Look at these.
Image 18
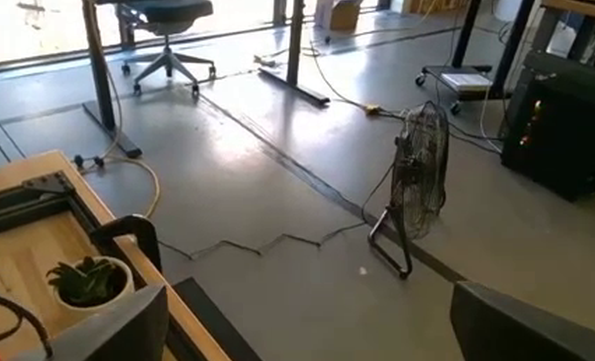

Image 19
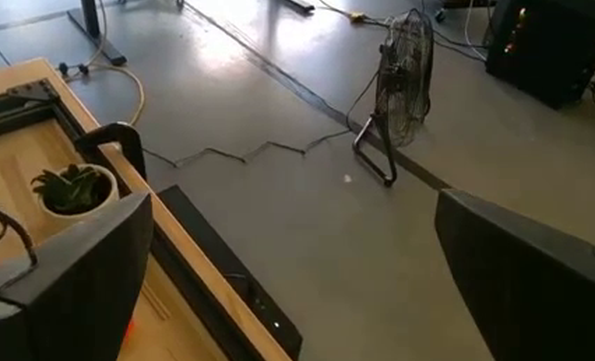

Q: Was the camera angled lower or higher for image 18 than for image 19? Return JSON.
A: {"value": "higher"}
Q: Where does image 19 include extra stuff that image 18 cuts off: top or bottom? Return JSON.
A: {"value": "bottom"}
